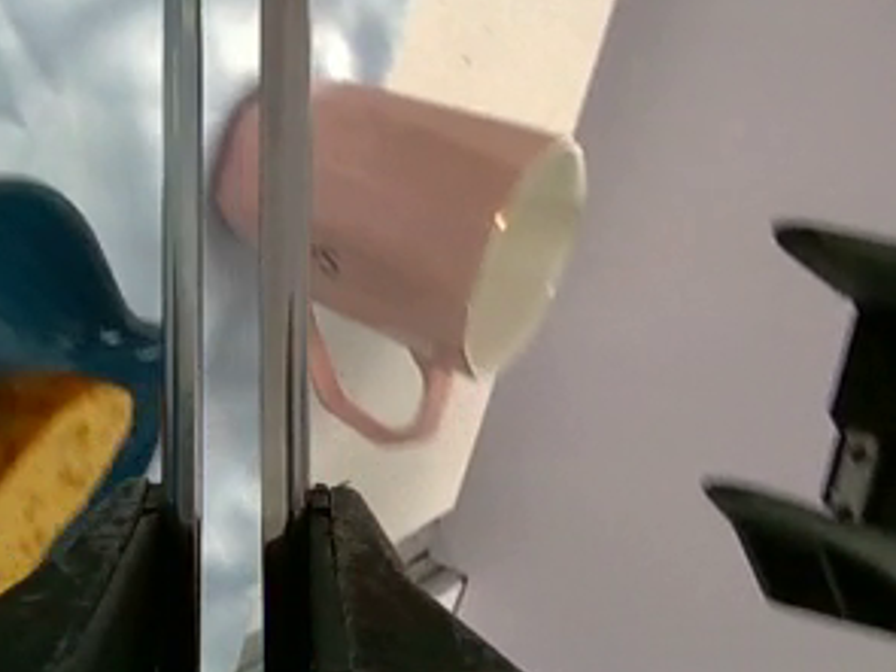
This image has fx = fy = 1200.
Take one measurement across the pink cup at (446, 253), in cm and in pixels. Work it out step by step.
Physical size ≈ 10.6 cm
Edge pixels: (443, 416), (450, 109)
Size in the image = √((450 − 443)² + (416 − 109)²) = 307 px
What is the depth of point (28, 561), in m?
0.356
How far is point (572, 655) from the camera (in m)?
0.873
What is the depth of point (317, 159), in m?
0.400
